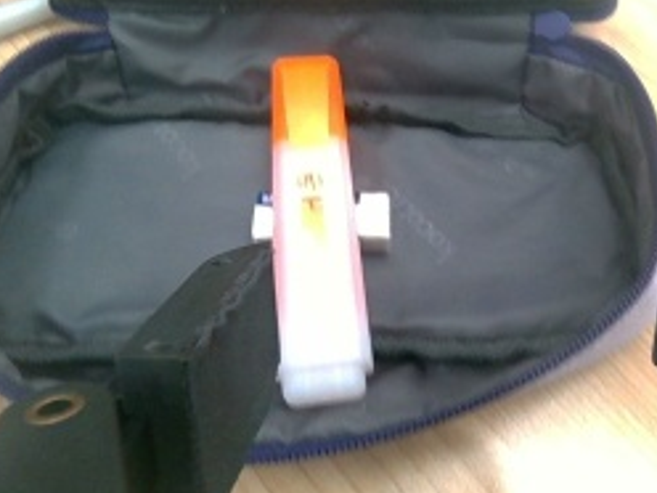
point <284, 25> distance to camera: 213 mm.
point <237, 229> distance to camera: 197 mm.
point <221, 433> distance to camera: 77 mm.
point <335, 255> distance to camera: 160 mm.
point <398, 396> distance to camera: 149 mm.
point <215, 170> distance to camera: 209 mm.
